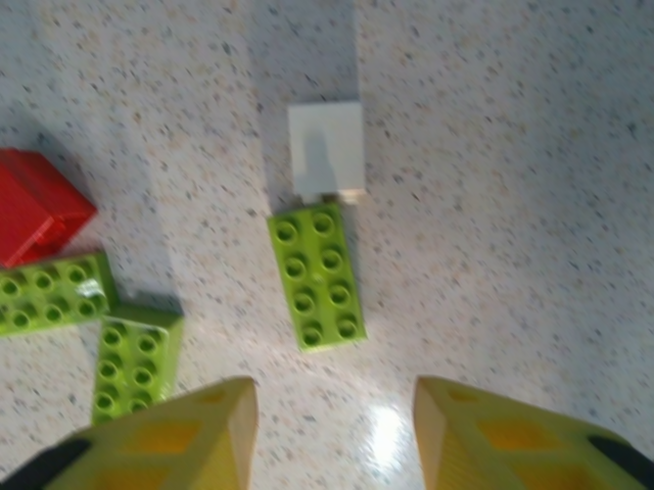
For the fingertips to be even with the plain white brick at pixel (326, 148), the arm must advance 104mm.
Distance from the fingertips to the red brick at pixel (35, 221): 145mm.
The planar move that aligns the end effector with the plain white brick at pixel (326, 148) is 3mm left and 35mm up.
